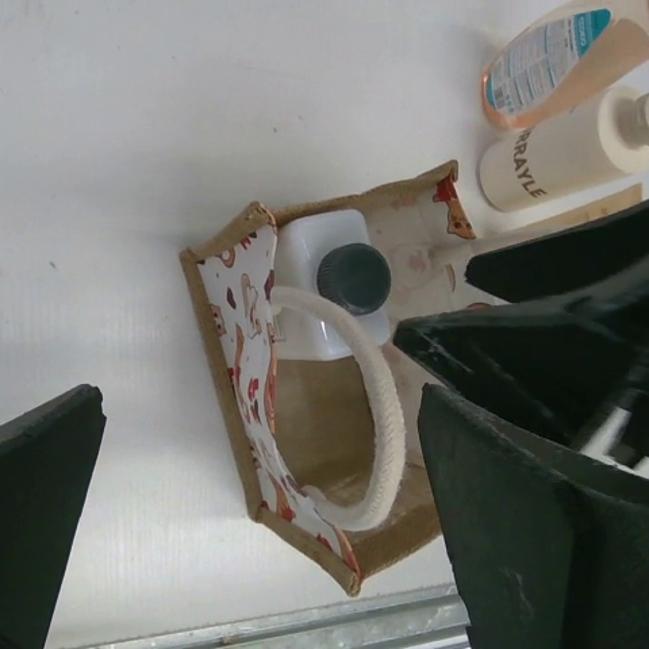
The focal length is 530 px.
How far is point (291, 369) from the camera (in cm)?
43.5
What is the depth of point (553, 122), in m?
0.43
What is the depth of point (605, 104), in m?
0.40
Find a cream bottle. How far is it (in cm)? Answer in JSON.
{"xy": [579, 142], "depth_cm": 40.8}
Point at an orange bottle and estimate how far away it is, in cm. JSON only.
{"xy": [565, 54], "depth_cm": 42.9}
